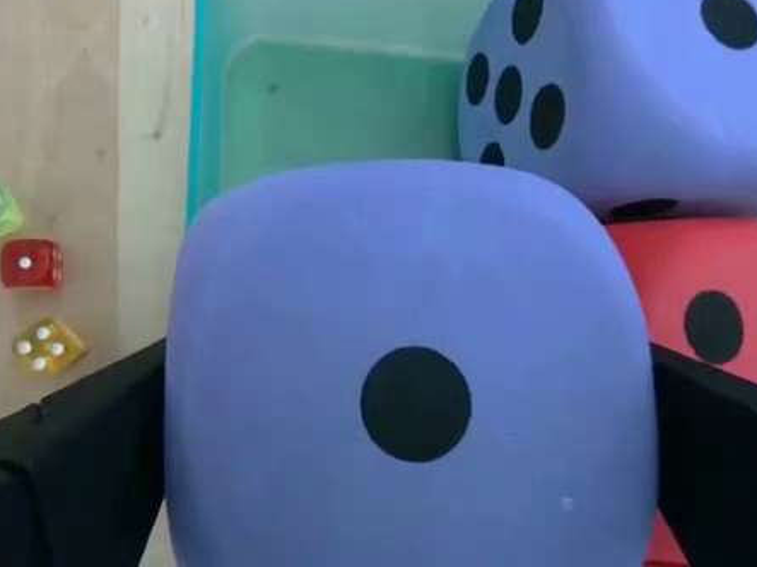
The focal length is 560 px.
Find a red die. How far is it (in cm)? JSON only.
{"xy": [742, 328], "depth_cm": 12.4}
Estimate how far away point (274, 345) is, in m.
0.079
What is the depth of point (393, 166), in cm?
8.5
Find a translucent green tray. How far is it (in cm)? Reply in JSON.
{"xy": [305, 106], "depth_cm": 19.5}
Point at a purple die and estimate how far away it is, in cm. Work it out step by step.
Position in the image: (417, 378)
Edge pixels: (170, 363), (650, 363)
Size in pixels = 650 - 170 = 480 px
True size: about 7.3 cm
Distance from the camera = focal length * true size / size in pixels = 560 * 7.3 / 480 = 8.5 cm
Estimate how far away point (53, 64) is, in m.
0.175
